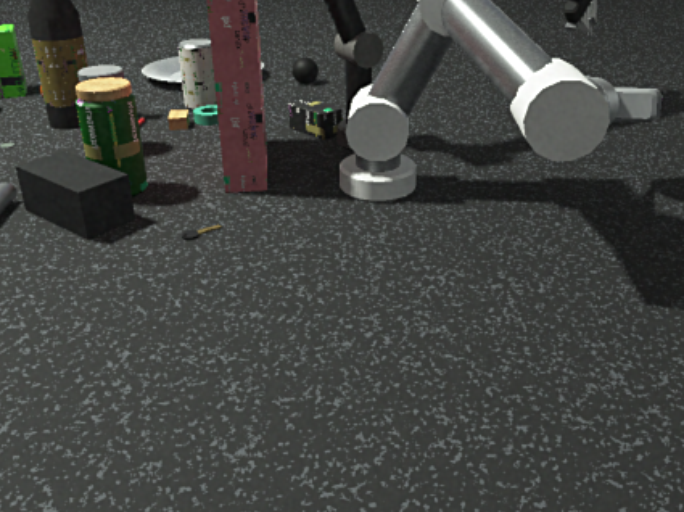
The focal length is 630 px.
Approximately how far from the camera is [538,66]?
0.592 metres

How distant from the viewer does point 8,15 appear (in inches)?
82.75

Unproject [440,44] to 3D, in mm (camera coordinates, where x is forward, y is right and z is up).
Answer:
(742, 122, 260)

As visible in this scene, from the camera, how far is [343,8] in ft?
2.887

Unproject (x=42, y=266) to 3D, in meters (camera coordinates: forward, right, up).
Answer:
(0.716, -0.316, -0.007)

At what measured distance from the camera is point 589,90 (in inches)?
21.40

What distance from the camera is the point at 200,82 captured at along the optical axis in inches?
45.50

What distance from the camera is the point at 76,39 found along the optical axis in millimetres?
1046

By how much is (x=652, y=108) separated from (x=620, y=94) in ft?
0.125

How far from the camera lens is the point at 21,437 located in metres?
0.509

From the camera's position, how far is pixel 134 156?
2.741 feet

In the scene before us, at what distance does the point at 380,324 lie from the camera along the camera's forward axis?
608 millimetres

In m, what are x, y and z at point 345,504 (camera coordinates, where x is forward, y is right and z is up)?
(0.444, 0.005, -0.161)
